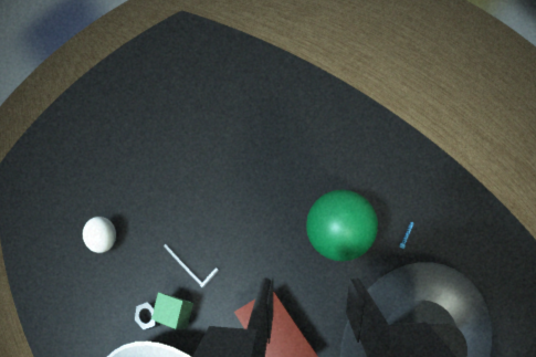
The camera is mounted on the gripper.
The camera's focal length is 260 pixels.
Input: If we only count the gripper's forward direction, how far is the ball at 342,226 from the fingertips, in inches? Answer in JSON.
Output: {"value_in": 3.5}
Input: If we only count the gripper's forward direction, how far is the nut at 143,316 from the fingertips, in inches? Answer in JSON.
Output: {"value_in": 4.0}
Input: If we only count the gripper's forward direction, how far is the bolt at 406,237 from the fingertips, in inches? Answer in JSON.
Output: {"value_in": 5.6}
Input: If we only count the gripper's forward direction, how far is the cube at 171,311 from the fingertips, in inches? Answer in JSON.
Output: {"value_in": 3.4}
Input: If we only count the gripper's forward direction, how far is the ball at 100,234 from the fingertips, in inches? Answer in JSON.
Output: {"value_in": 4.6}
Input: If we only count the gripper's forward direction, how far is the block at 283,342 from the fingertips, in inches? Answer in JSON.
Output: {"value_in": 3.1}
